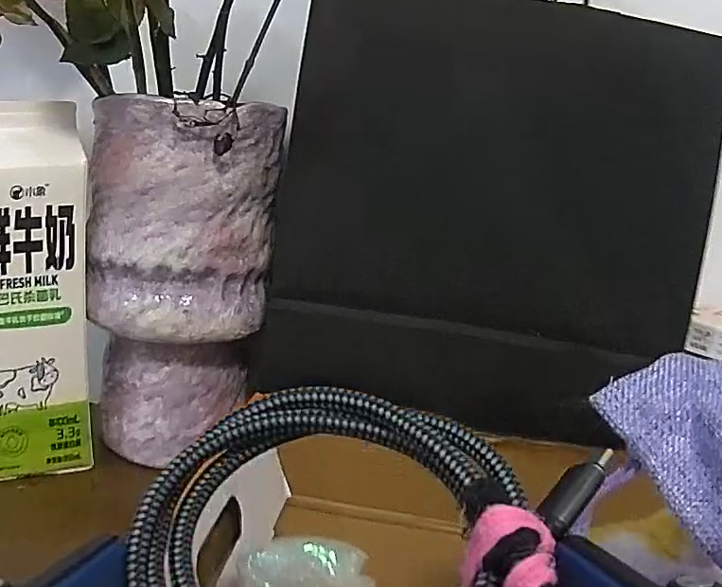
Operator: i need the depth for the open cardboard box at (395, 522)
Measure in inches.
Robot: 16.6 inches
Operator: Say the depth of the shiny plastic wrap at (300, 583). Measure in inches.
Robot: 10.7 inches
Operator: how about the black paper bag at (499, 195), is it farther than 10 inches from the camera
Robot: Yes
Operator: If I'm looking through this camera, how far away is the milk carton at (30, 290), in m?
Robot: 0.390 meters
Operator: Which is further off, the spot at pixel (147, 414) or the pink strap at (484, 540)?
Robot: The spot at pixel (147, 414)
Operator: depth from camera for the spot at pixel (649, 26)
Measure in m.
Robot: 0.370 meters
